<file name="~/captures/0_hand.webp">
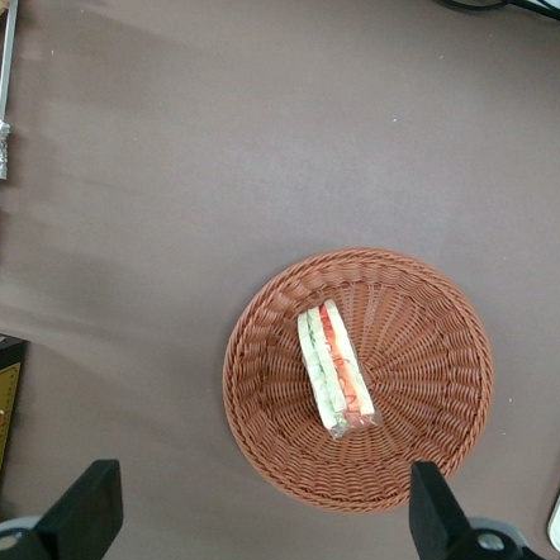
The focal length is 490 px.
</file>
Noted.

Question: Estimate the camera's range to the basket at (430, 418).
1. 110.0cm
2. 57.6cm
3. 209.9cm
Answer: 2.

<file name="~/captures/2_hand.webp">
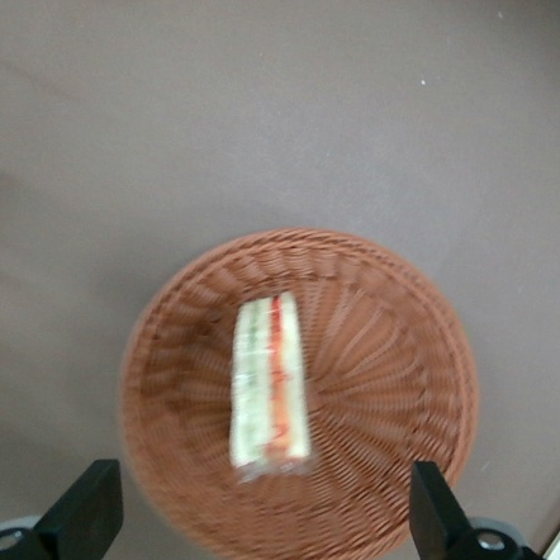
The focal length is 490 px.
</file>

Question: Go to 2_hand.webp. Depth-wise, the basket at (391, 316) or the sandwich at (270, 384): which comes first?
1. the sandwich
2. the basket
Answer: 1.

